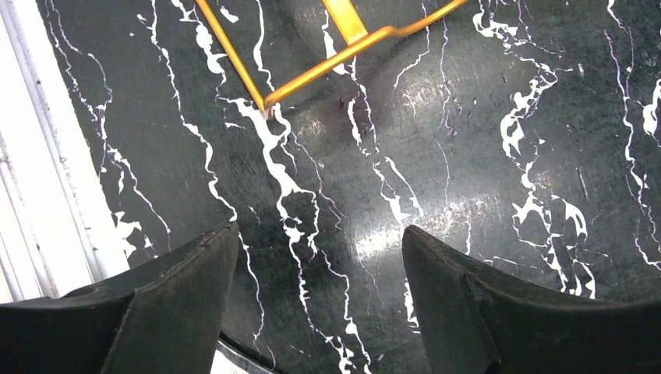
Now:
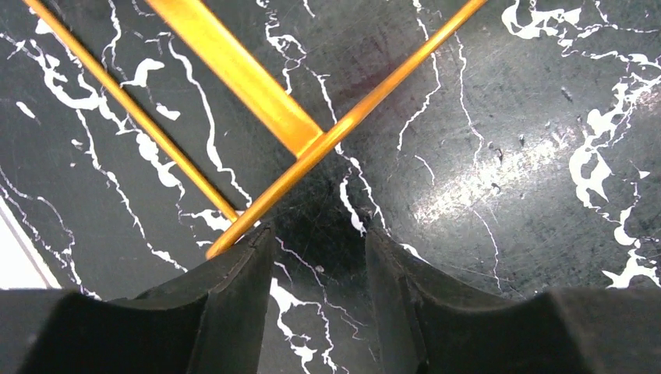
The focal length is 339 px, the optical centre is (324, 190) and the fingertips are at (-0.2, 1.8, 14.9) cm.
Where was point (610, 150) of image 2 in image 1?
[525, 121]
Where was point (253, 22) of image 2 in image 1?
out of view
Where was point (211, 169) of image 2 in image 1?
[252, 68]
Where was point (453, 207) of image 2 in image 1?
[424, 137]
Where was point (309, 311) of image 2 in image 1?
[305, 198]
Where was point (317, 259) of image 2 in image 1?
[320, 156]
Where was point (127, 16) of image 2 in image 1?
out of view
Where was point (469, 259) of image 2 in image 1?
[430, 178]
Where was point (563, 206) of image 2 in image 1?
[494, 152]
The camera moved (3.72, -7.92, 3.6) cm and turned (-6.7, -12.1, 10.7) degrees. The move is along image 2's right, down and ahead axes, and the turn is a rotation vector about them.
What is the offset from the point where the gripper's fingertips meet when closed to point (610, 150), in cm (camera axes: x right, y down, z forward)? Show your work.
Same point in image 1: (525, 121)
Lens distortion: small
Without the rotation = (525, 121) rotated by (6.7, 12.1, -10.7) degrees = (624, 11)
Shift in y = 11 - 150 = -139 px
Pixels from centre = 11 - 190 = -179 px
Depth = (focal length * move down - pixels from centre * move ahead) / shift = (339 * (-7.92) - (-179) * 3.6) / (-139) = (-2684.88 - (-644.4)) / (-139) = -2040.48 / (-139) = 14.7 cm
Right of the camera ≈ 12.7 cm
Down from the camera ≈ -1.7 cm
From the fingertips = (right, down, depth) - fingertips = (12.7, -1.7, 14.7) - (-0.2, 1.8, 14.9) = (12.9, -3.5, -0.2) cm
Would closing now pinch that exact spot? no
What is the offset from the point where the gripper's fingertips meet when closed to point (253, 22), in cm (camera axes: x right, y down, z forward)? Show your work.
Same point in image 1: out of view, so can't triangulate
Depth by eye ≈ 14.6 cm
Right of the camera = (x - centre x) * depth / focal length = (253 - 324) * 14.6 / 339 = -3.1 cm
Down from the camera = (y - centre y) * depth / focal length = (22 - 190) * 14.6 / 339 = -7.2 cm
From the fingertips = (right, down, depth) - fingertips = (-3.1, -7.2, 14.6) - (-0.2, 1.8, 14.9) = (-2.9, -9.0, -0.3) cm
Would closing now pinch that exact spot? no
